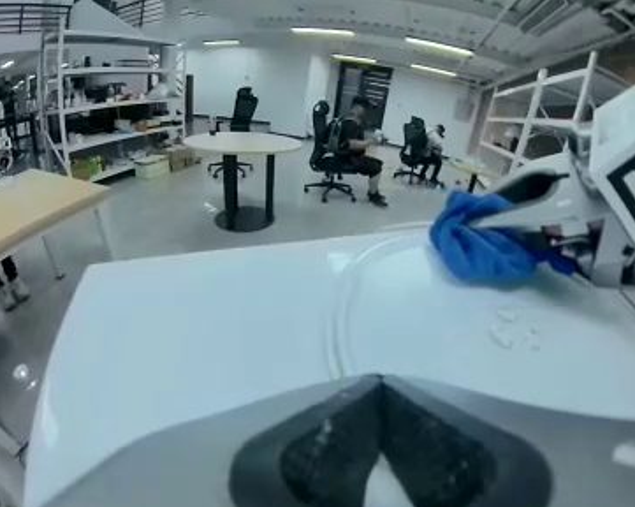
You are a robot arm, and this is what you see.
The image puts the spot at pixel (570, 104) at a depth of 191 cm.
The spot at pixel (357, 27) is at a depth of 395 cm.
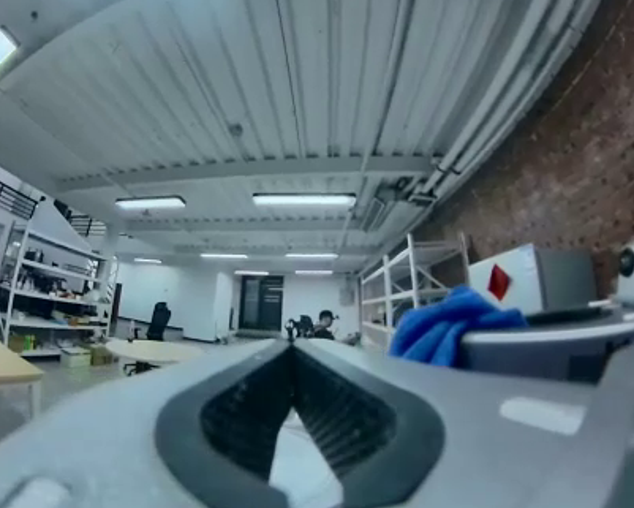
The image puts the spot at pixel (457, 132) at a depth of 196 cm.
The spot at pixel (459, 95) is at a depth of 157 cm.
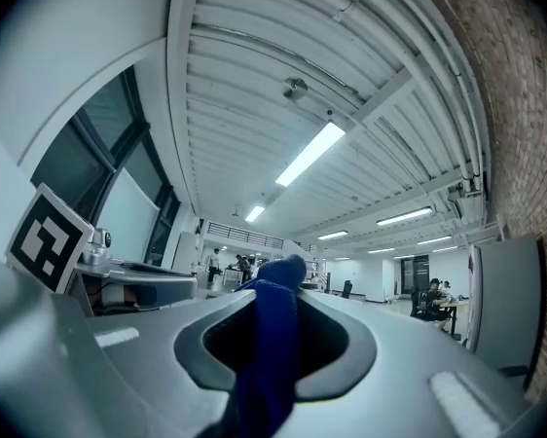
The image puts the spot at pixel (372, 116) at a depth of 98 cm.
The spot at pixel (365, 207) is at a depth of 291 cm.
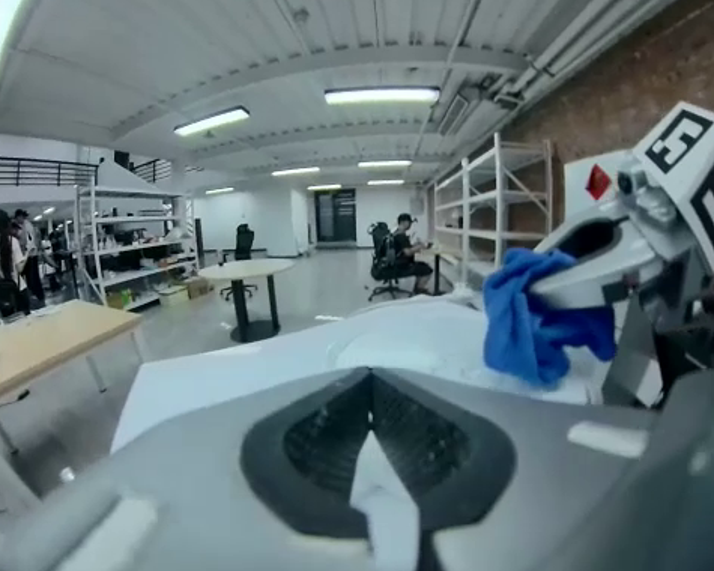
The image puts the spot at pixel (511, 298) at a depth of 16 cm.
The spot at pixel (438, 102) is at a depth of 240 cm.
